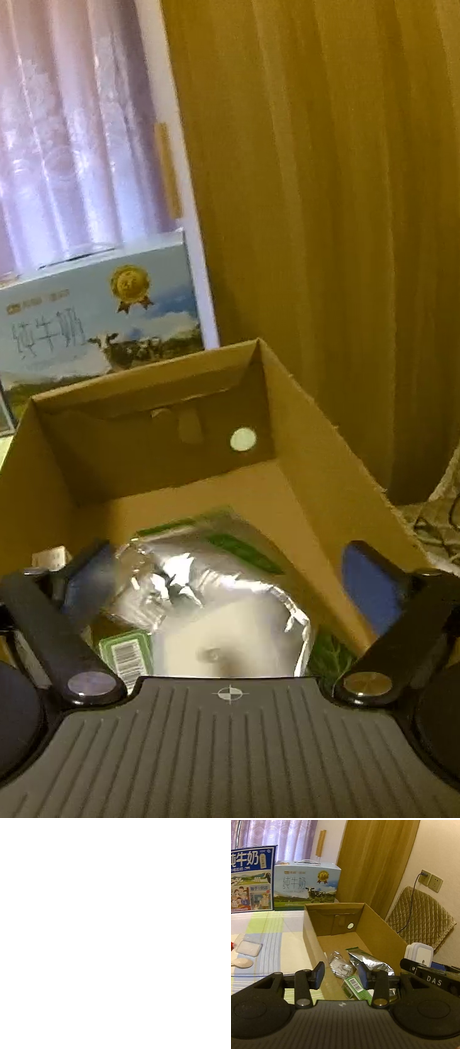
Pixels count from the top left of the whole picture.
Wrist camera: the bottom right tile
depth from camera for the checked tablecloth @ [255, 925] 0.409 metres.
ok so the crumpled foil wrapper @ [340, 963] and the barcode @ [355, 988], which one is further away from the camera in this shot The crumpled foil wrapper.
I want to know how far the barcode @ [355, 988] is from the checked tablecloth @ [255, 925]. 0.415 metres.
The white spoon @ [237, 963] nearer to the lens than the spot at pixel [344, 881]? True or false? True.
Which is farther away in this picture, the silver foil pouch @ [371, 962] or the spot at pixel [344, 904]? The spot at pixel [344, 904].
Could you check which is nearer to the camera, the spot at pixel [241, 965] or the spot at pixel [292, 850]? The spot at pixel [241, 965].
